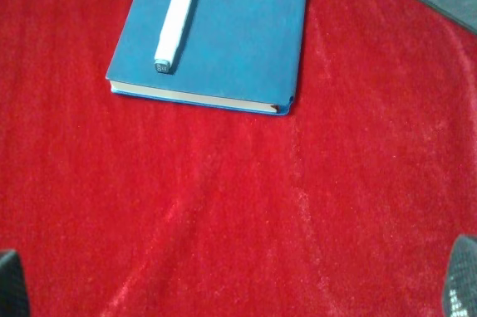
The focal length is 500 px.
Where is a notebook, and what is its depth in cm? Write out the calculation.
Pixel: (243, 39)
Edges: (128, 16), (302, 36)
Size in the image = √((302 - 128)² + (36 - 16)²) = 175 px
Real size ≈ 15.6 cm
Depth = focal length × real size / size in the image = 500 × 15.6 / 175 = 44.6 cm
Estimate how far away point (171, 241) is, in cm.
36.6
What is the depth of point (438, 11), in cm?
48.0
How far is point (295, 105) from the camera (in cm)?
42.6
